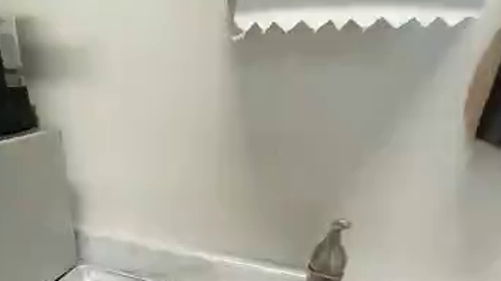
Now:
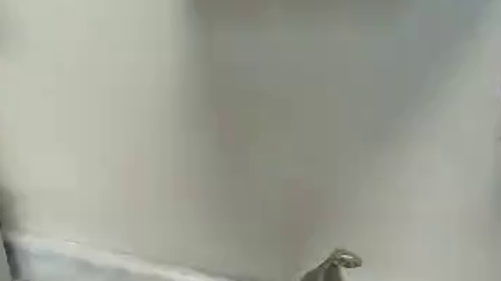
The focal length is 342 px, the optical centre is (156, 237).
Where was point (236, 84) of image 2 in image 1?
[265, 107]
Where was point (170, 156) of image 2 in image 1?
[212, 160]
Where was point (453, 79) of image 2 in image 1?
[424, 103]
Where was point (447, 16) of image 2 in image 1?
[417, 60]
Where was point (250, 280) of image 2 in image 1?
[273, 261]
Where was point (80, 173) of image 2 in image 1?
[139, 174]
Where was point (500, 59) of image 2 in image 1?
[457, 89]
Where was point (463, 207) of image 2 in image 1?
[439, 199]
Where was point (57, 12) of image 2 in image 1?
[133, 55]
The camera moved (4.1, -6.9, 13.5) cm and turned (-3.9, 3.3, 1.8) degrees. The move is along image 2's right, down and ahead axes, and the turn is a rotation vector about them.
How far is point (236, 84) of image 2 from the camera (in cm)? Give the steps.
Same point in image 1: (265, 107)
Lens distortion: small
With the camera's turn undone = (265, 107) rotated by (3.9, -3.3, -1.8) degrees = (242, 79)
Disparity in x = 242 − 236 = 6 px, too small to triangulate
Estimated depth ≈ 39.2 cm
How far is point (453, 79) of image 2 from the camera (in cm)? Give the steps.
Same point in image 1: (424, 103)
Lens distortion: too large to triangulate
Estimated depth ≈ 32.2 cm
